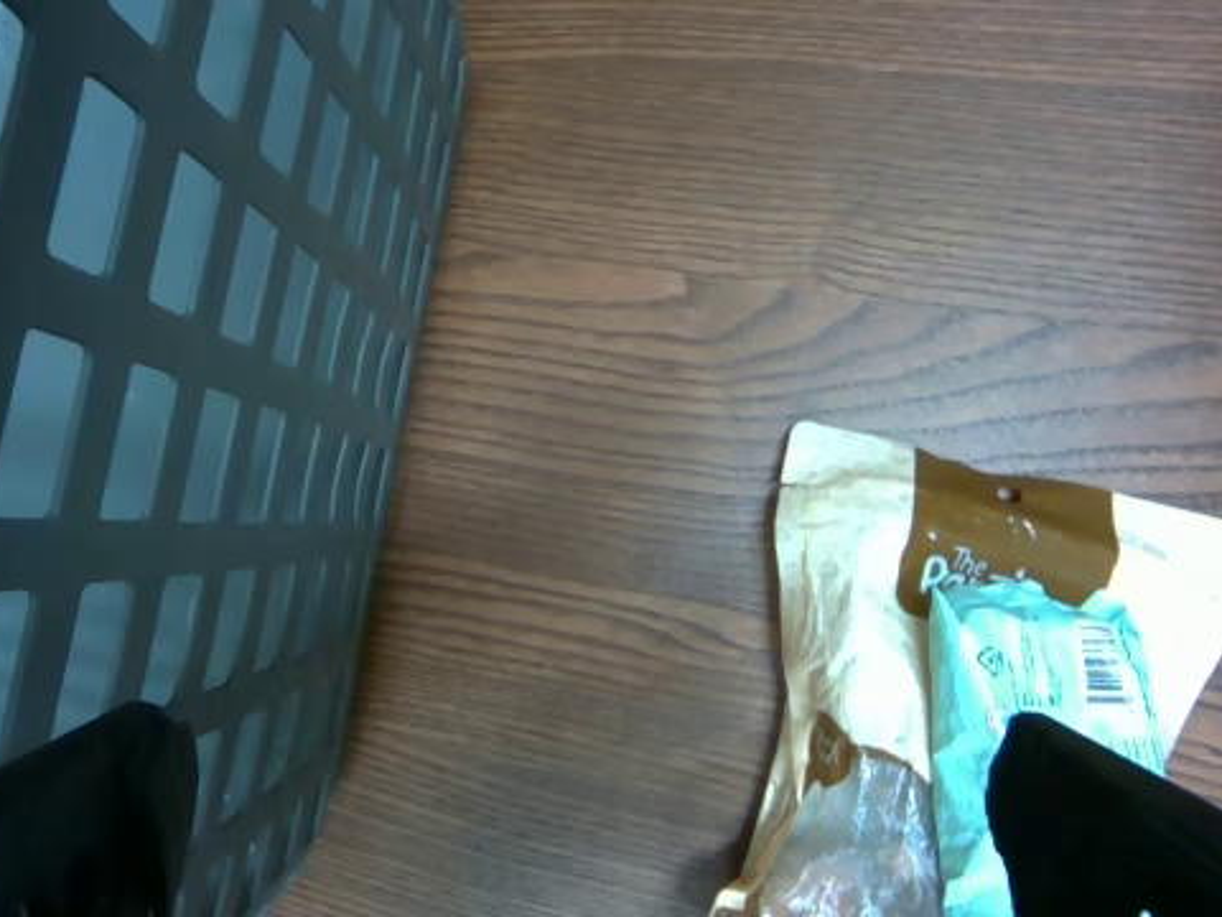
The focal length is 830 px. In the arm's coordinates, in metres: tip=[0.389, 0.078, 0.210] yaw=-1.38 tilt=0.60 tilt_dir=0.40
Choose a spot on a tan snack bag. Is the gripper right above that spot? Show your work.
Tan snack bag: at (905, 523)
Where the gripper would land: (653, 624)
Gap right in the picture ≈ 0.084 m
Gap up in the picture ≈ 0.037 m
Picture right, in the arm's axes = (cos(yaw), sin(yaw)) = (cos(-1.38), sin(-1.38)) = (0.190, -0.982)
Picture up, in the arm's axes = (-sin(yaw), cos(yaw)) = (0.982, 0.190)
Move = gap right * picture right + gap up * picture up = 0.084 * (0.190, -0.982) + 0.037 * (0.982, 0.190) = (0.052, -0.075) m
Target = tip + move = (0.389, 0.078) + (0.052, -0.075) = (0.441, 0.003) m
Distance to move = sqrt(0.052^2 + (-0.075)^2) = 0.091 m
Lined up (within 0.02 m)? 0.091 >= 0.02, so no
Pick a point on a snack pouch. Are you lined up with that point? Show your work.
Snack pouch: at (1034, 653)
Where the gripper would land: (653, 624)
Gap right in the picture ≈ 0.117 m
Gap up in the picture ≈ -0.003 m
Picture right, in the arm's axes = (cos(yaw), sin(yaw)) = (cos(-1.38), sin(-1.38)) = (0.190, -0.982)
Picture up, in the arm's axes = (-sin(yaw), cos(yaw)) = (0.982, 0.190)
Move = gap right * picture right + gap up * picture up = 0.117 * (0.190, -0.982) + (-0.003) * (0.982, 0.190) = (0.019, -0.115) m
Target = tip + move = (0.389, 0.078) + (0.019, -0.115) = (0.408, -0.037) m
Distance to move = sqrt(0.019^2 + (-0.115)^2) = 0.117 m
Lined up (within 0.02 m)? 0.117 >= 0.02, so no
